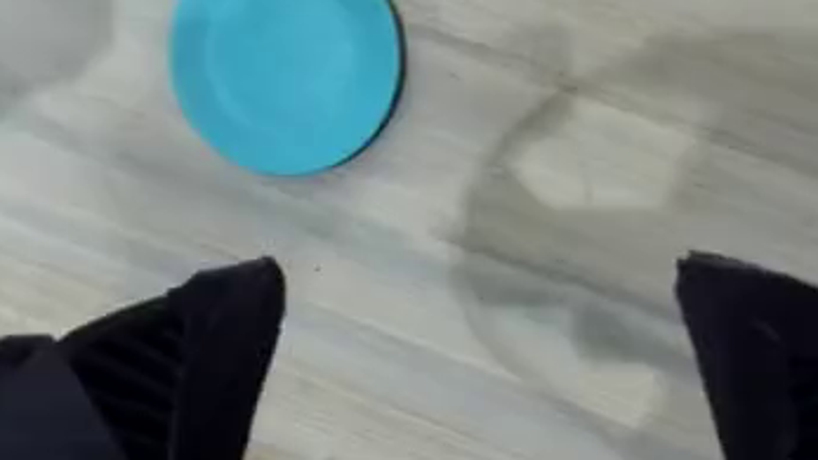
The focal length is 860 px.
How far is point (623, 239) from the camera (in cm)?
41.5
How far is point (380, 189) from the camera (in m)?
0.427
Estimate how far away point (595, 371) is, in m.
0.428
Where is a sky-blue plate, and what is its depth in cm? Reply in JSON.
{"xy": [284, 22], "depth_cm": 41.4}
